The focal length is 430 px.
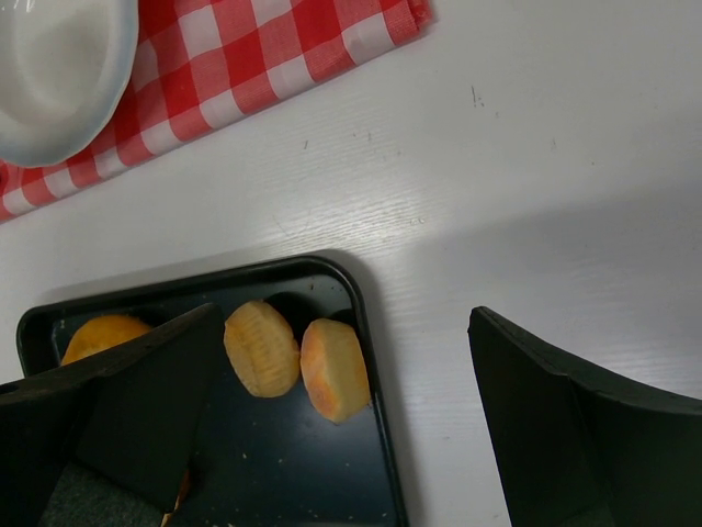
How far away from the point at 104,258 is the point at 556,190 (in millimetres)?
361

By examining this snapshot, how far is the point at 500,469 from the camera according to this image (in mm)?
115

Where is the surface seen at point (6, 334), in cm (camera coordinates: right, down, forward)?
(-35.5, 7.4, 42.6)

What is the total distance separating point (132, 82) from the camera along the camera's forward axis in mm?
323

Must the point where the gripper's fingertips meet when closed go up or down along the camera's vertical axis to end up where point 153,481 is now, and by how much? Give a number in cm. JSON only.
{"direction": "down", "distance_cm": 3.4}

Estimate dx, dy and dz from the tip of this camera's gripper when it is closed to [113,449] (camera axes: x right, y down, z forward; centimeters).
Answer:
(-4.4, 1.9, -6.3)

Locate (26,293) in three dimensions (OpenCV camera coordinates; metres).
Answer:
(-0.321, 0.032, 0.408)

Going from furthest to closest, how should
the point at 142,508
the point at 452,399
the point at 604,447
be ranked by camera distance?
the point at 452,399, the point at 142,508, the point at 604,447

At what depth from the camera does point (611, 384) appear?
7.9 cm

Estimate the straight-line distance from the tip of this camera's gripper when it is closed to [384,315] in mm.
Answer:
152

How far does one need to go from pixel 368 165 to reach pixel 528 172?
0.331 feet

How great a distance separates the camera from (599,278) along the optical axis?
253 mm

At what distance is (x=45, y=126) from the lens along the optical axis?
0.33m

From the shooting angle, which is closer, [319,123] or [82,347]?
[319,123]

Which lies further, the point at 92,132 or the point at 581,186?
the point at 92,132

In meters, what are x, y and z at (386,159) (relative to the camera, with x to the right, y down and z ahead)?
(0.017, -0.066, 0.283)

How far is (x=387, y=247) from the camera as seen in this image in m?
0.29

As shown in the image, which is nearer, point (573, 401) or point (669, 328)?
point (573, 401)

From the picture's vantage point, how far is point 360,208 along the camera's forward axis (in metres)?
0.29

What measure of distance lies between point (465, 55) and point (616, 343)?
0.20 m

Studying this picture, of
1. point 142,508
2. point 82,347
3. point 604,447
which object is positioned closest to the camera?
point 604,447

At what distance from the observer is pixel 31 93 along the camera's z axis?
35.3cm

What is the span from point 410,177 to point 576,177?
3.87 inches

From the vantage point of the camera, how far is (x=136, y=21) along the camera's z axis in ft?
0.93

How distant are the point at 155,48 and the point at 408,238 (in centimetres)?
23.3

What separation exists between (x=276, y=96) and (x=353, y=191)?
8.3 cm

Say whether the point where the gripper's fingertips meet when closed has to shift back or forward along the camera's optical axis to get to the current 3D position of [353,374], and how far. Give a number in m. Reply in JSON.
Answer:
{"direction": "forward", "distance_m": 0.114}
